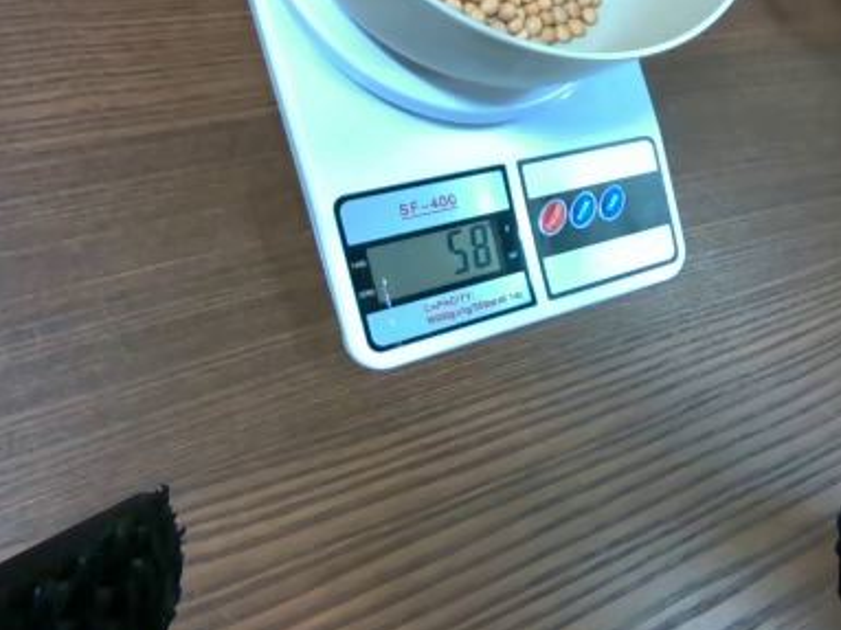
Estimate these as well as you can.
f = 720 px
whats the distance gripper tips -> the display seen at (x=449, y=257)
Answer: Something like 17.4 centimeters.
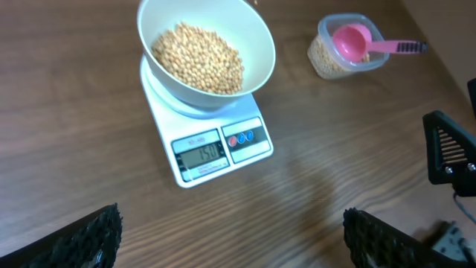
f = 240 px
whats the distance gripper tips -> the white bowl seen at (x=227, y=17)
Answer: Something like 32.0 centimeters.
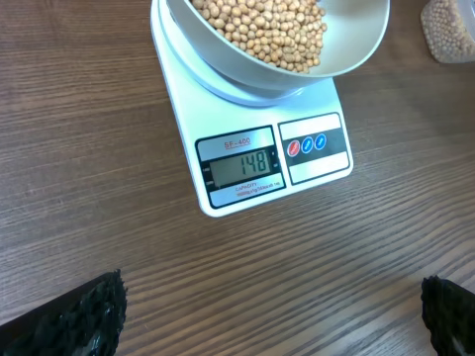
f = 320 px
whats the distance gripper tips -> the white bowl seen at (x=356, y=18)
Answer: Something like 24.0 centimeters.
